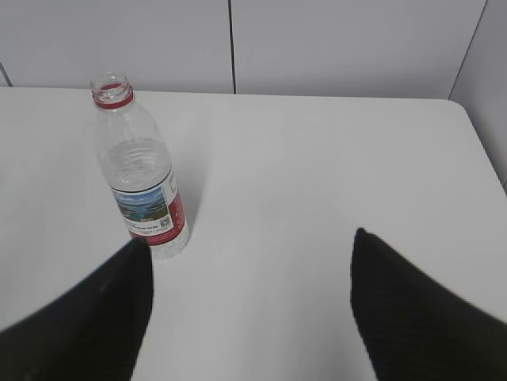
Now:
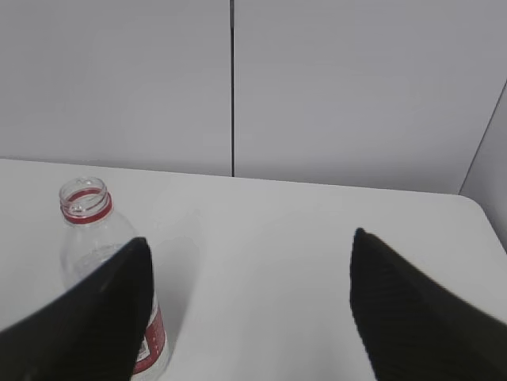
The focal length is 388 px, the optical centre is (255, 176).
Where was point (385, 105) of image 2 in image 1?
[378, 11]
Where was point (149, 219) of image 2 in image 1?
[161, 131]
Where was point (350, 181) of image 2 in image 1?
[346, 91]
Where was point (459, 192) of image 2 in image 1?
[449, 96]
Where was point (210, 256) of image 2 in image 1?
[218, 159]
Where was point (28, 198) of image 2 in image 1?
[49, 118]
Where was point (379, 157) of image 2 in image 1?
[372, 65]
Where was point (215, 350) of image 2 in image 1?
[227, 229]
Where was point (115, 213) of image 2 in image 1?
[137, 105]
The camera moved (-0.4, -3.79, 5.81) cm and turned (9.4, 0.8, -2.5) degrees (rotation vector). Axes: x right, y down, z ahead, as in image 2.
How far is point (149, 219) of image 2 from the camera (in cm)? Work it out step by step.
In image 1: (161, 131)
Lens distortion: small
Without the rotation = (161, 131) rotated by (-9.4, -0.8, 2.5) degrees = (157, 191)
Disparity in y = 191 - 219 = -28 px
Pixels from centre = 191 - 176 = 15 px
Depth = (focal length * move down - pixels from centre * move ahead) / disparity = (388 * (-3.79) - 15 * 5.81) / (-28) = (-1470.52 - 87.15) / (-28) = -1557.67 / (-28) = 55.6 cm
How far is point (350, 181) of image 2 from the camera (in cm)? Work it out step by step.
In image 1: (346, 91)
Lens distortion: small
Without the rotation = (346, 91) rotated by (-9.4, -0.8, 2.5) degrees = (341, 160)
Disparity in y = 160 - 181 = -21 px
Pixels from centre = 160 - 176 = -16 px
Depth = (focal length * move down - pixels from centre * move ahead) / disparity = (388 * (-3.79) - (-16) * 5.81) / (-21) = (-1470.52 - (-92.96)) / (-21) = -1377.56 / (-21) = 65.6 cm
